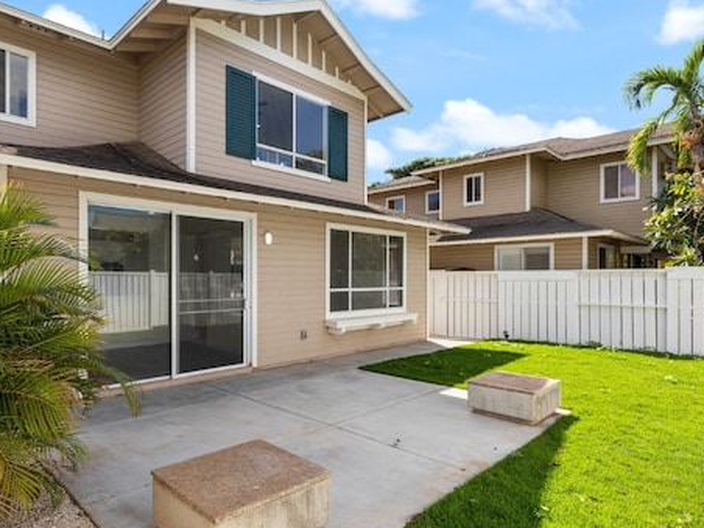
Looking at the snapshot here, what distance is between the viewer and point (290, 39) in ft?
29.5

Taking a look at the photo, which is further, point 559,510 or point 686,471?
point 686,471

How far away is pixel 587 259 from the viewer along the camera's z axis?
14026 mm

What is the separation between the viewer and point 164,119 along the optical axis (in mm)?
8011

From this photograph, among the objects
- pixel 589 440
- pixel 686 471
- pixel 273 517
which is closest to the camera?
pixel 273 517

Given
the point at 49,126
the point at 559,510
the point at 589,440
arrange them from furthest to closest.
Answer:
the point at 49,126 > the point at 589,440 > the point at 559,510

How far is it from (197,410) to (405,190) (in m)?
16.7

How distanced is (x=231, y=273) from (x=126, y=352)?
1971mm

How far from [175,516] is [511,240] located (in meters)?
13.5

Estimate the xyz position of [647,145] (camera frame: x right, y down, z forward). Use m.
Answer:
(8.16, -3.27, 13.06)

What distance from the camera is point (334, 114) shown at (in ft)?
32.2

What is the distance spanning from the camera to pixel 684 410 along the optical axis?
18.2 ft

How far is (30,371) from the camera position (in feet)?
8.57

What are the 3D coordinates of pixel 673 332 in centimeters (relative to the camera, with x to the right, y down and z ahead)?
(645, 139, 937)

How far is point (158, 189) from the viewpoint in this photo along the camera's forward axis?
20.7ft

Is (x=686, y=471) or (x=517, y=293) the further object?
(x=517, y=293)

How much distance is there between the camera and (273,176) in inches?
337

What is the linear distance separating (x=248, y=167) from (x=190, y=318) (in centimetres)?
289

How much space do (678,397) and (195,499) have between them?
6271 millimetres

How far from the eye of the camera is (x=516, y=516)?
309 centimetres

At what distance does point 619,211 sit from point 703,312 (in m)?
7.47

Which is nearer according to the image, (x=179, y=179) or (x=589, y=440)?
(x=589, y=440)

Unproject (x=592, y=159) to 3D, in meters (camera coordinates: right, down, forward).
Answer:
(8.33, -3.61, 16.31)
